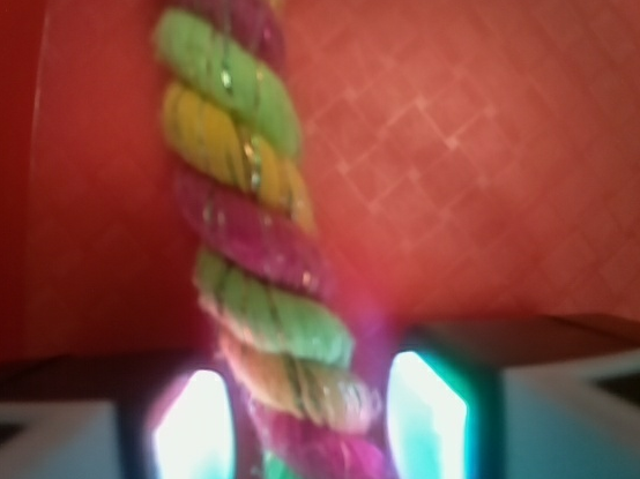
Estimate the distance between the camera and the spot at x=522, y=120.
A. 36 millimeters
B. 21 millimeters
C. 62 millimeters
C
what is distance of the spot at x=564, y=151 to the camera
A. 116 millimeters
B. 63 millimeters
B
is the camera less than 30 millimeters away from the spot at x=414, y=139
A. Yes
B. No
B
